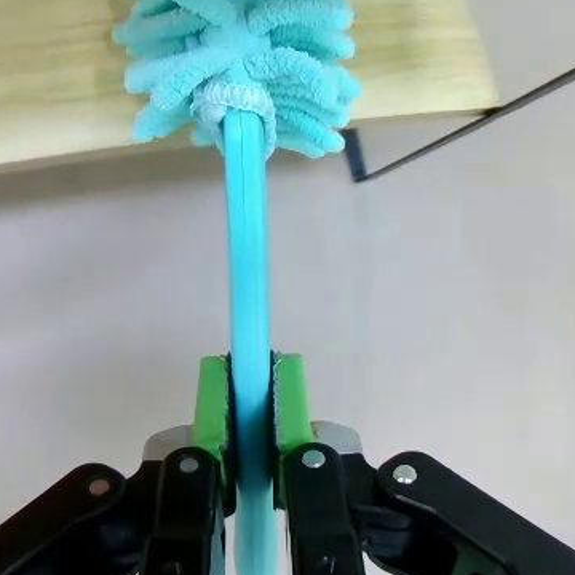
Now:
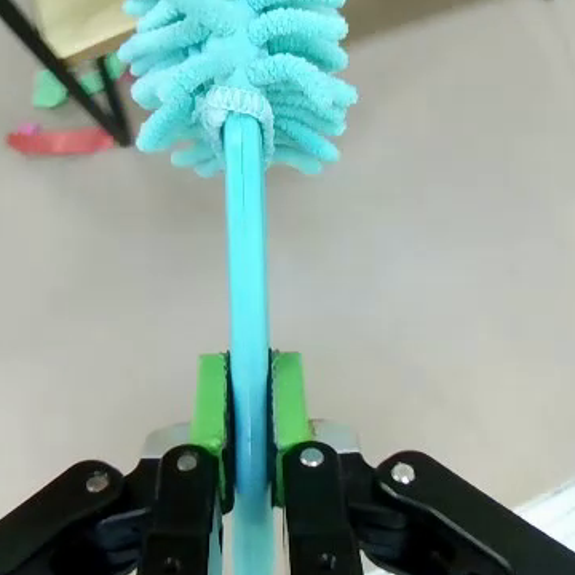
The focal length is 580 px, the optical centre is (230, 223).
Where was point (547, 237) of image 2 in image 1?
hidden
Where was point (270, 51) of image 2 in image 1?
moved
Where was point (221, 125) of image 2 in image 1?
moved
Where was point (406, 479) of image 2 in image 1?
on the gripper
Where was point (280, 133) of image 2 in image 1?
moved
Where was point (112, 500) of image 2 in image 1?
on the gripper
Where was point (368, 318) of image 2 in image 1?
hidden
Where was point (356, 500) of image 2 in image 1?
on the gripper
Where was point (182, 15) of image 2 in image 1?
moved
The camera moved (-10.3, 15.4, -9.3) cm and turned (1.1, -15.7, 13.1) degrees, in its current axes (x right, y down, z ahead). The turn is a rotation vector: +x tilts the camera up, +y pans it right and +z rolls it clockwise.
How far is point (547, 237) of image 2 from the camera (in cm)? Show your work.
Match in image 1: hidden, so can't triangulate
Depth by eye ≈ 41.7 cm
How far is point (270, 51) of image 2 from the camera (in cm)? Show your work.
Match in image 1: it moved, so can't triangulate
Depth by eye ≈ 15.0 cm
